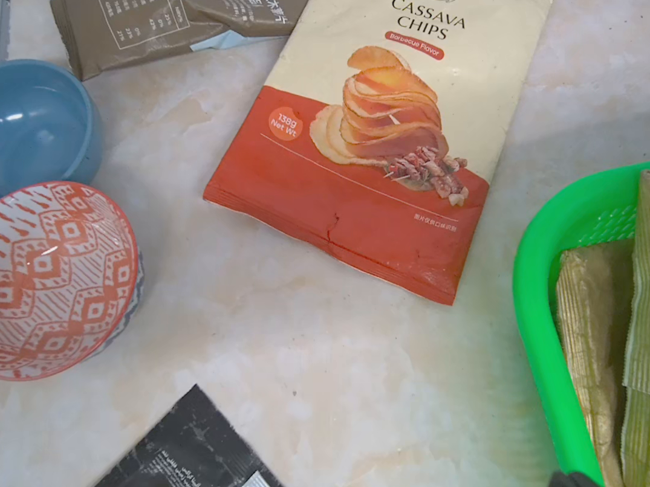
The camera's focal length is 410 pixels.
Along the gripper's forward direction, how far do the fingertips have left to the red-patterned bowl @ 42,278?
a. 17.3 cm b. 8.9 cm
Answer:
a. 17.3 cm
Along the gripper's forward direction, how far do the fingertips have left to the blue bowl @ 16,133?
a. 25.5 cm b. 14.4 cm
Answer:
a. 25.5 cm
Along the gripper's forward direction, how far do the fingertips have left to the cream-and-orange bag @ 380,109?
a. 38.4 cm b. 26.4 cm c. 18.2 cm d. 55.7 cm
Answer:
b. 26.4 cm
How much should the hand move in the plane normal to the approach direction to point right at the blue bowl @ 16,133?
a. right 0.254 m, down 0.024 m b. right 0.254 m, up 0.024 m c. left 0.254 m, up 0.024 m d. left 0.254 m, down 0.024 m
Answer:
c. left 0.254 m, up 0.024 m
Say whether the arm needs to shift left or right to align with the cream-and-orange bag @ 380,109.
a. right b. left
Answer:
a. right
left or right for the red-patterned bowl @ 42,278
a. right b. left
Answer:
b. left
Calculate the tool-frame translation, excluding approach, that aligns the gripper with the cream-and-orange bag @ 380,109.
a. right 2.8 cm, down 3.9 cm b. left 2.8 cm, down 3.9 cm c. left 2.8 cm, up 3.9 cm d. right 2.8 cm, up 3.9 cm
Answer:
d. right 2.8 cm, up 3.9 cm
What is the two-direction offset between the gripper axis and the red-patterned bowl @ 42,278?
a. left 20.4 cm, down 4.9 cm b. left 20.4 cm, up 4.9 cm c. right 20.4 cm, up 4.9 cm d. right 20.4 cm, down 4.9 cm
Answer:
a. left 20.4 cm, down 4.9 cm
